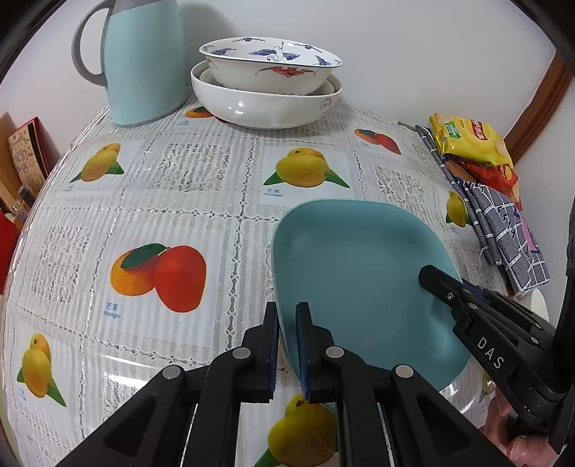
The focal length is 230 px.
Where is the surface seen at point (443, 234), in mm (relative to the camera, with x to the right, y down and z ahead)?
(199, -3, 238)

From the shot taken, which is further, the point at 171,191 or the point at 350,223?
the point at 171,191

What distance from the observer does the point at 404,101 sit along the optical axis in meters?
0.366

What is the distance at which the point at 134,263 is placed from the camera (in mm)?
149

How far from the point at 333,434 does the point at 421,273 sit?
14.1cm

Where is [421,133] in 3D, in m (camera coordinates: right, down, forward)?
(0.277, -0.214, 0.379)

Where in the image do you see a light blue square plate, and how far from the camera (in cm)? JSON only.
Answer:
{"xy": [360, 276], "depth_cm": 16.1}

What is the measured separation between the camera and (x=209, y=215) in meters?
0.184

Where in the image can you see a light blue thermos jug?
[143, 58]

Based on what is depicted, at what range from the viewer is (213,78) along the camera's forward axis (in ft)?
0.716

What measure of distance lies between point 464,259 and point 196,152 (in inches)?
13.79

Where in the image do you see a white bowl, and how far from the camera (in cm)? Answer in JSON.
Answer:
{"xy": [266, 103], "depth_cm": 19.5}

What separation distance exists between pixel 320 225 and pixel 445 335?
0.427ft

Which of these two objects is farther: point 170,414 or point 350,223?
point 350,223

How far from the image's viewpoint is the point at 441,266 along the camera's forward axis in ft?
0.493

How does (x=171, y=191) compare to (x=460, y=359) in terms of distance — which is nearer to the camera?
(x=460, y=359)

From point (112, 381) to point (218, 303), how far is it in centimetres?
10.9

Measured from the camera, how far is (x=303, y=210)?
159 millimetres

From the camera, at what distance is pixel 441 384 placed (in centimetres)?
9.9

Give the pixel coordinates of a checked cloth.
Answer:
(507, 235)

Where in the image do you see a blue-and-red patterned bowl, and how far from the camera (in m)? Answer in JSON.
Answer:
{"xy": [270, 64], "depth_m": 0.173}

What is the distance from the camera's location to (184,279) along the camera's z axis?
0.502 ft
